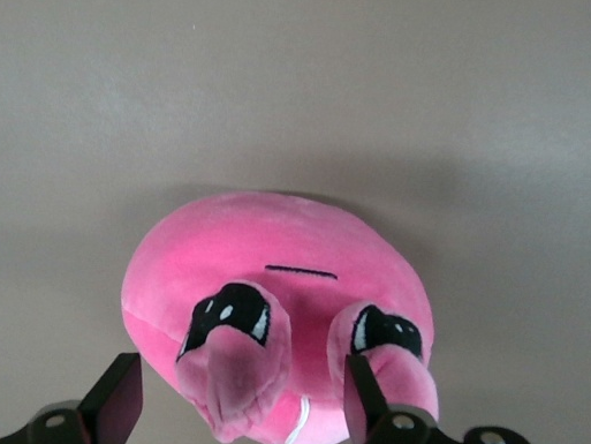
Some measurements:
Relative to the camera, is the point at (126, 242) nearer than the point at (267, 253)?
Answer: no
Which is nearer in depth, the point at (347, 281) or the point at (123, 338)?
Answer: the point at (347, 281)
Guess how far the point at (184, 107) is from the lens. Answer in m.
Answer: about 0.320m
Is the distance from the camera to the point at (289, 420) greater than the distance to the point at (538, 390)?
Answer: no
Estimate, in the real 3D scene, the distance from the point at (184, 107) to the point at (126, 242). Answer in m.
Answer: about 0.112m
